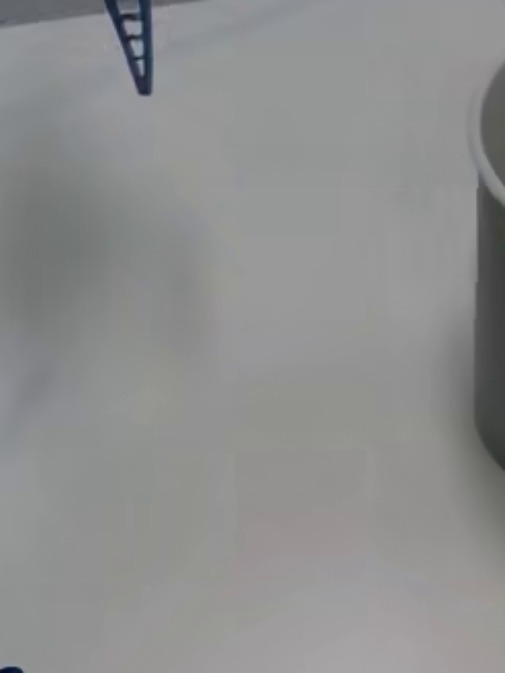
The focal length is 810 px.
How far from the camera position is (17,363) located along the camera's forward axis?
0.622 m

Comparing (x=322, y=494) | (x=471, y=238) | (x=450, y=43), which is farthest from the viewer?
(x=450, y=43)

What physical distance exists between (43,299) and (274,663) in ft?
1.149

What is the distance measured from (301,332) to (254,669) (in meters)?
0.257

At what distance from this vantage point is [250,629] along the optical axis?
467 millimetres

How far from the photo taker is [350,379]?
57.9 cm

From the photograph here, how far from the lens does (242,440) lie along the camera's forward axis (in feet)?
1.826

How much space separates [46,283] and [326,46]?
382 millimetres

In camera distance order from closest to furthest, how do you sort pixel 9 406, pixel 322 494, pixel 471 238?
1. pixel 322 494
2. pixel 9 406
3. pixel 471 238

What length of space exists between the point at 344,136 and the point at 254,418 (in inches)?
12.26

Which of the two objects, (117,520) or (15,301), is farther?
(15,301)

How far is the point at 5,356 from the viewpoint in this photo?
0.627 m

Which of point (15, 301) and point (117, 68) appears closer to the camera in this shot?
point (15, 301)

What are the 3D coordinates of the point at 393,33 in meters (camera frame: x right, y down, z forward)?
(0.143, -0.300, 0.844)

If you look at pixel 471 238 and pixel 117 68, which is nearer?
pixel 471 238

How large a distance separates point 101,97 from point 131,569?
1.649 ft

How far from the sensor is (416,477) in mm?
521

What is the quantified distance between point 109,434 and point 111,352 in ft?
0.244

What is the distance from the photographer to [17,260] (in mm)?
694

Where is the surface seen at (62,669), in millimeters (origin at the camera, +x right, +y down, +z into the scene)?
(-113, 197, 463)

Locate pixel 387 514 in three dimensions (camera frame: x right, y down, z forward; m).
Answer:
(0.087, 0.114, 0.505)

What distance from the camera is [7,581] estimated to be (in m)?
0.505

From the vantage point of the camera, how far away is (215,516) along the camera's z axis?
520 mm
